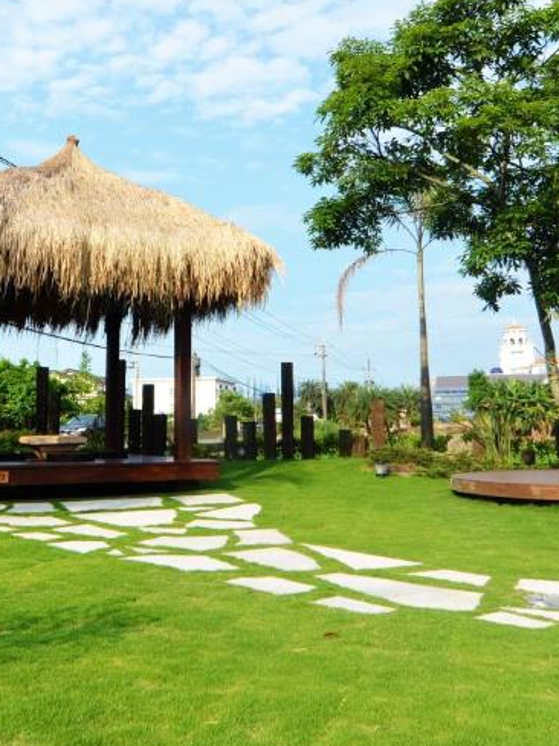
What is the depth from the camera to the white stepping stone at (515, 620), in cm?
422.3
